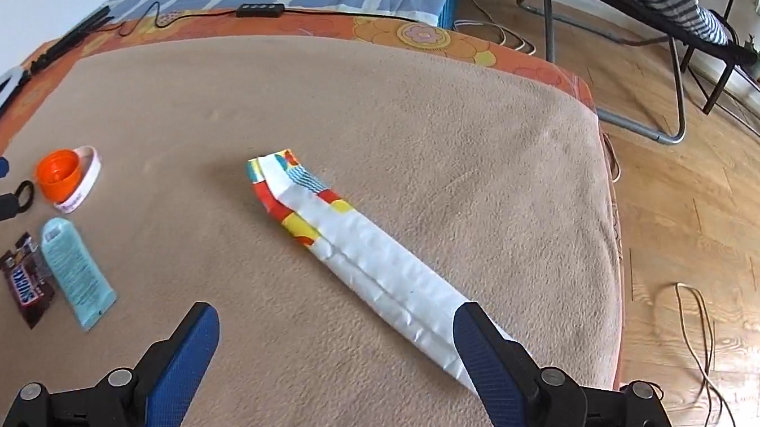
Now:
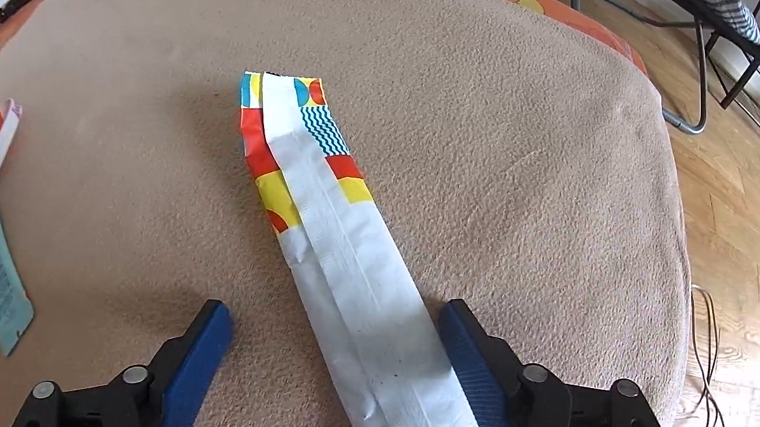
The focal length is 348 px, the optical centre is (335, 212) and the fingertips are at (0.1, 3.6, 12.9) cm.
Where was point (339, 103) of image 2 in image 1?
[333, 151]
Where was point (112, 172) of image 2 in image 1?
[177, 202]
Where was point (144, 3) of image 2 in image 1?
[180, 74]
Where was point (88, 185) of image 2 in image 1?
[156, 210]
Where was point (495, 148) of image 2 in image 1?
[439, 172]
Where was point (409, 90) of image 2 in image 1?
[380, 139]
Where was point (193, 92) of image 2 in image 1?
[234, 146]
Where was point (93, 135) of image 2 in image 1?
[158, 175]
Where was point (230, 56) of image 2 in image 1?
[258, 120]
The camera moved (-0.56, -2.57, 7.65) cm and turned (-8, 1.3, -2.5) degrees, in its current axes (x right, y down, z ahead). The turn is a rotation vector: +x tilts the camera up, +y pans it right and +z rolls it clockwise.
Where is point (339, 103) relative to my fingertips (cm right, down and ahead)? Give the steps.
Match in image 1: (333, 151)
Lens distortion: small
With the camera's turn undone = (333, 151) rotated by (8, -1.3, 2.5) degrees = (329, 99)
Disparity in x = 329 - 339 = -10 px
Pixels from centre = 329 - 335 = -6 px
Depth = (focal length * move right - pixels from centre * move ahead) / disparity = (348 * (-0.56) - (-6) * 7.65) / (-10) = (-194.88 - (-45.9)) / (-10) = -148.98 / (-10) = 14.9 cm
Right of the camera = (x - centre x) * depth / focal length = (339 - 335) * 14.9 / 348 = 0.2 cm
Down from the camera = (y - centre y) * depth / focal length = (103 - 212) * 14.9 / 348 = -4.7 cm
Offset = (right, down, depth) - fingertips = (0.2, -4.7, 14.9) - (0.1, 3.6, 12.9) = (0.1, -8.3, 2.0) cm
Between the fingers? no
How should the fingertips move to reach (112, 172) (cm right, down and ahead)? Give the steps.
Match in image 1: (177, 202)
Lens distortion: too large to triangulate
Estimated depth ≈ 14.2 cm
Right of the camera ≈ -10.7 cm
Down from the camera ≈ -1.9 cm
Offset = (right, down, depth) - fingertips = (-10.7, -1.9, 14.2) - (0.1, 3.6, 12.9) = (-10.8, -5.5, 1.3) cm
Between the fingers? no
